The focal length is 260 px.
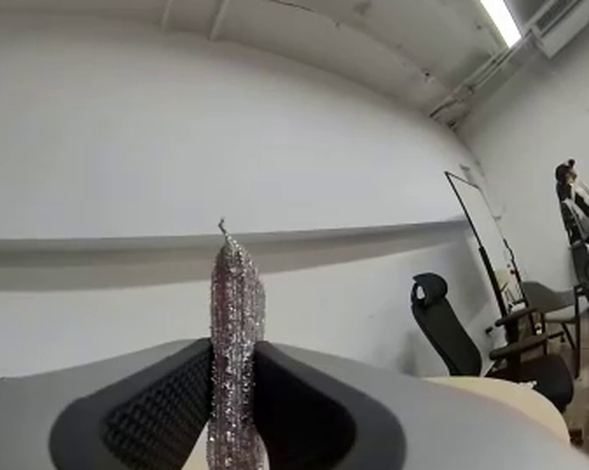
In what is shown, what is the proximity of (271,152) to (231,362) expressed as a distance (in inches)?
56.90

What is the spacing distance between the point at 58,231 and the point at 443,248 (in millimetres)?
2803

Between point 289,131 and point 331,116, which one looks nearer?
point 289,131

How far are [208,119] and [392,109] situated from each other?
7.843 ft

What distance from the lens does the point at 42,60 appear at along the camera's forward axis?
0.821 meters

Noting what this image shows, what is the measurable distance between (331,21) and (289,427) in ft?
8.493

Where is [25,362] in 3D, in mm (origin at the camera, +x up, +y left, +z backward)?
(-483, 877, -579)

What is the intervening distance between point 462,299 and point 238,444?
8.919 feet

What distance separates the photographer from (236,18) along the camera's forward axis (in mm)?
1595

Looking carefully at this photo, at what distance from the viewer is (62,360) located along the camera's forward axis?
2.174 ft

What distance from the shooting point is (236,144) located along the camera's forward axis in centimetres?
133.0

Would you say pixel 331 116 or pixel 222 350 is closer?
pixel 222 350

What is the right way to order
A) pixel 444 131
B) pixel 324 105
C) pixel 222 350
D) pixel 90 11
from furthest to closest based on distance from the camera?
pixel 444 131 → pixel 324 105 → pixel 90 11 → pixel 222 350

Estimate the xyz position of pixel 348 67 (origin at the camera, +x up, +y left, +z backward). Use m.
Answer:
(1.698, -0.626, -2.450)

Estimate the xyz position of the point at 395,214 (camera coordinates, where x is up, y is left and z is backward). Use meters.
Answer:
(0.137, -0.715, -1.866)

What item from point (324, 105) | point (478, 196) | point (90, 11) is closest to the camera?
point (90, 11)

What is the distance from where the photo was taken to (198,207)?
105.3 cm

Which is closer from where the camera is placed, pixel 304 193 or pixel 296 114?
pixel 304 193

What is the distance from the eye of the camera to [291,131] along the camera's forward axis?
1627 millimetres

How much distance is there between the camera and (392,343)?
1.582 meters

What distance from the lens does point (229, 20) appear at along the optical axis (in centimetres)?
158.7

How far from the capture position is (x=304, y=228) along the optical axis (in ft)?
4.389

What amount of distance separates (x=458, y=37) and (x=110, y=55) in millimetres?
3685
